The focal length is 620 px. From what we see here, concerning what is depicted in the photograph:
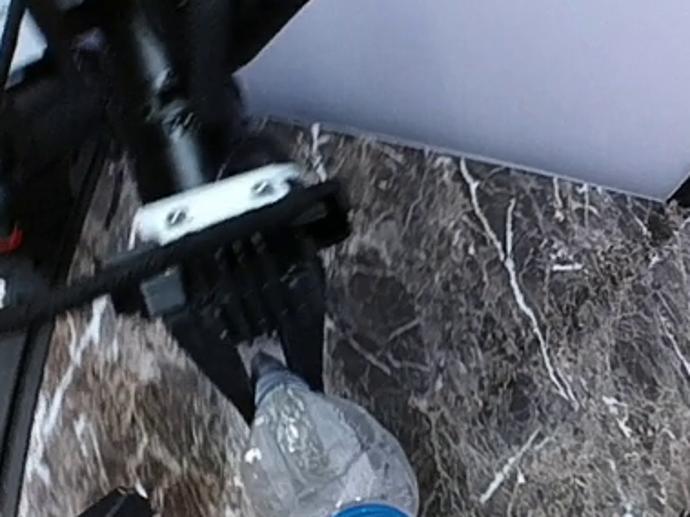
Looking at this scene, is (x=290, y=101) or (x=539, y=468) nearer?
(x=539, y=468)

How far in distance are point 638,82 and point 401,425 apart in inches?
18.39

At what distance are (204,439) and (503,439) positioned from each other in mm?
228

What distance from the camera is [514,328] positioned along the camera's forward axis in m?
0.54

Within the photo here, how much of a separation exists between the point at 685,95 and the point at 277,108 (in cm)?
47.6

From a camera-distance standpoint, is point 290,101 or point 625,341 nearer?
point 625,341

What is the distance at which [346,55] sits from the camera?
0.60 meters

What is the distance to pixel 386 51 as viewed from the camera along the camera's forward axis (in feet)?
1.97

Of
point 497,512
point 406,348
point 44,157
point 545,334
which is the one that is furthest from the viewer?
point 545,334

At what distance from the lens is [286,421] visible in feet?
0.69

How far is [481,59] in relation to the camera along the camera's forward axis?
0.61 m

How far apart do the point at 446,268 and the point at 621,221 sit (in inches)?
10.22

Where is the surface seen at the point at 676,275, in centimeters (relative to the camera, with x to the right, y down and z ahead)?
(37.6, 2.4, 64.2)

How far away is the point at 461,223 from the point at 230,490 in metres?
0.34

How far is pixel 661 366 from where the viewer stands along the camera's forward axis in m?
0.56

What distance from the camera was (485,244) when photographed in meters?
0.59

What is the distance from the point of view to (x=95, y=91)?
1.266 feet

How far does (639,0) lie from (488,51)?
168mm

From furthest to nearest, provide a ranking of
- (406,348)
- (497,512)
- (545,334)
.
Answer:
1. (545,334)
2. (406,348)
3. (497,512)

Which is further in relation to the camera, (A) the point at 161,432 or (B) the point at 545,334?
(B) the point at 545,334

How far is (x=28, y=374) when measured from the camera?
39.5 cm

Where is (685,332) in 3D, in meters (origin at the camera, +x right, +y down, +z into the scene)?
(0.360, 0.084, 0.593)

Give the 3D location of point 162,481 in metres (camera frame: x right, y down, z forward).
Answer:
(-0.121, 0.146, 0.383)
